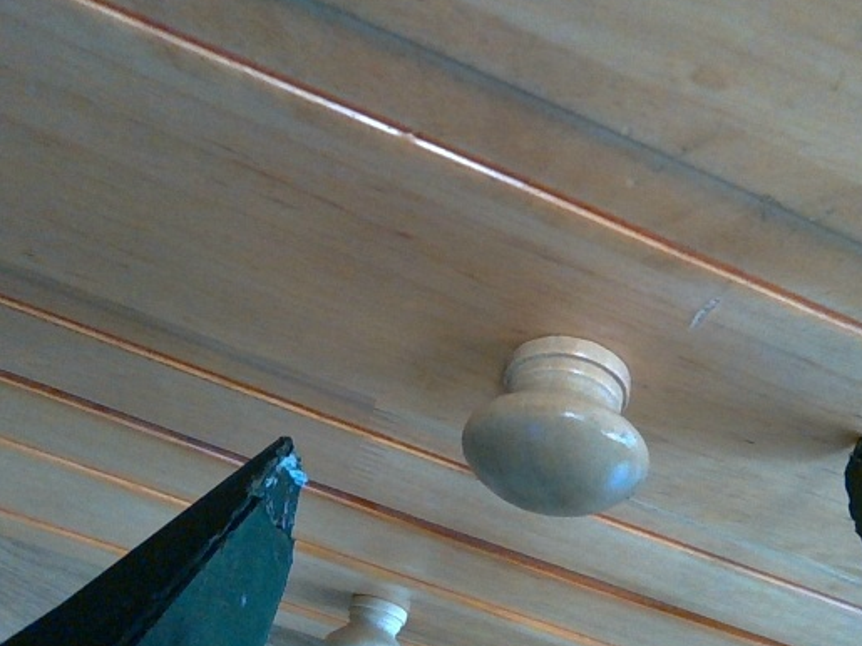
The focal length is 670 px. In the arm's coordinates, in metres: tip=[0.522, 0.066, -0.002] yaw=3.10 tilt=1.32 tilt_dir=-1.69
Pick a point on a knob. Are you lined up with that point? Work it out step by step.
Knob: at (556, 435)
Going straight down, the gripper lands at: (560, 454)
Error right in the picture ≈ -0.007 m
Error up in the picture ≈ -0.008 m, ignoring height (the point only appears above the landing spot because of the viewpoint)
Picture right, in the arm's axes = (cos(yaw), sin(yaw)) = (cos(3.10), sin(3.10)) = (-0.999, 0.042)
Picture up, in the arm's axes = (-sin(yaw), cos(yaw)) = (-0.042, -0.999)
Move = error right × picture right + error up × picture up = -0.007 × (-0.999, 0.042) + (-0.008) × (-0.042, -0.999) = (0.007, 0.008) m
Target = tip + move = (0.522, 0.066) + (0.007, 0.008) = (0.529, 0.074) m
Length of the move = √(0.007² + 0.008²) = 0.011 m
Lined up (within 0.02 m)? 0.011 < 0.02, so yes
